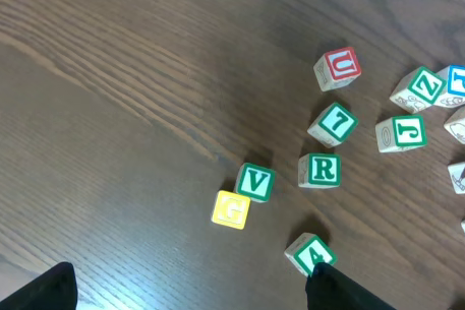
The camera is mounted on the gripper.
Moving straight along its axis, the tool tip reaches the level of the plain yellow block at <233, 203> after 18.7 cm.
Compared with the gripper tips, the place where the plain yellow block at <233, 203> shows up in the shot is higher.
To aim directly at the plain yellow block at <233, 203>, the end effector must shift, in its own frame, down.
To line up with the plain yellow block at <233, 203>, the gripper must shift right.
